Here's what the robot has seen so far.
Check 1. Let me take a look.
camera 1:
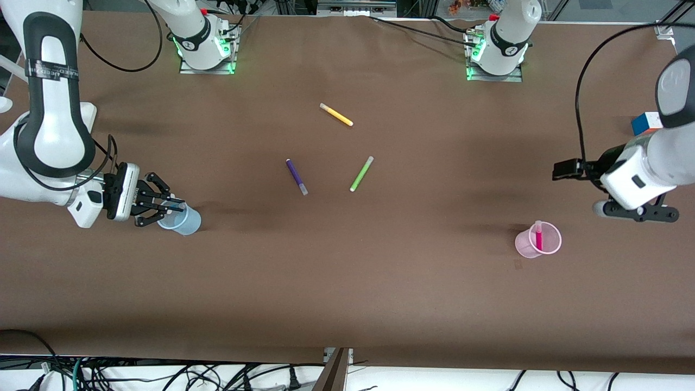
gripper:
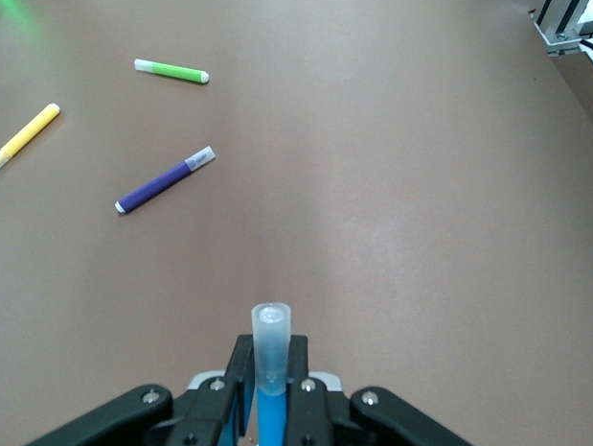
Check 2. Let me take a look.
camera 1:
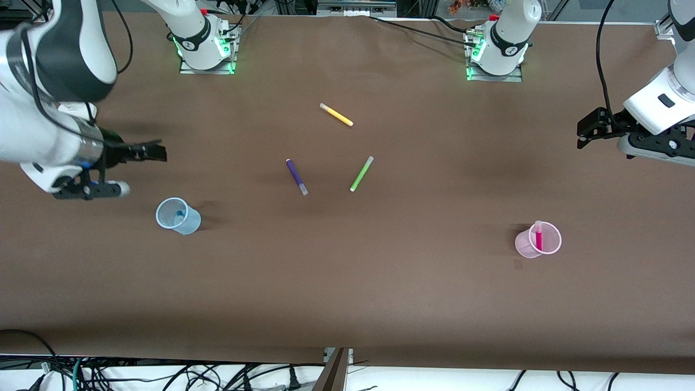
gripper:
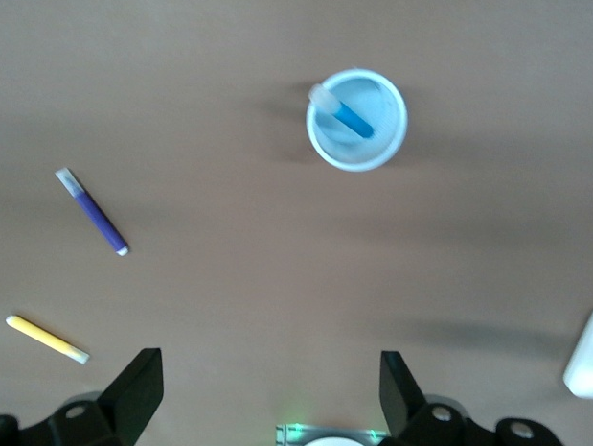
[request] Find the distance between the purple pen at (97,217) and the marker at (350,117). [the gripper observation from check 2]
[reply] 0.354 meters
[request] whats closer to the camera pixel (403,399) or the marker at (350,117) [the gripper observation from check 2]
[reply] pixel (403,399)
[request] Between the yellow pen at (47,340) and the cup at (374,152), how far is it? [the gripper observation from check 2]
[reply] 0.578 meters
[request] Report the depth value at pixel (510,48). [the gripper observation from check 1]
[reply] 0.477 meters
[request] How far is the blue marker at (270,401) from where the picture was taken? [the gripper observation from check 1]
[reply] 0.145 meters
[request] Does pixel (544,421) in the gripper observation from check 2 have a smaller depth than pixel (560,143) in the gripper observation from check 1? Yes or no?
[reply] no
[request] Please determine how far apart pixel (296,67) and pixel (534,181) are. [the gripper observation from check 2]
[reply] 0.317 meters
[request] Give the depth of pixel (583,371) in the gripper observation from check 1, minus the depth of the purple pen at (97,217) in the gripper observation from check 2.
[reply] -0.199 meters
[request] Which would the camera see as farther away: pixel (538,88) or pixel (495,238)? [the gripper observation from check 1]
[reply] pixel (538,88)
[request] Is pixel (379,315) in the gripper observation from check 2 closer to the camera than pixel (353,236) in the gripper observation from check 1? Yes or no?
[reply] no
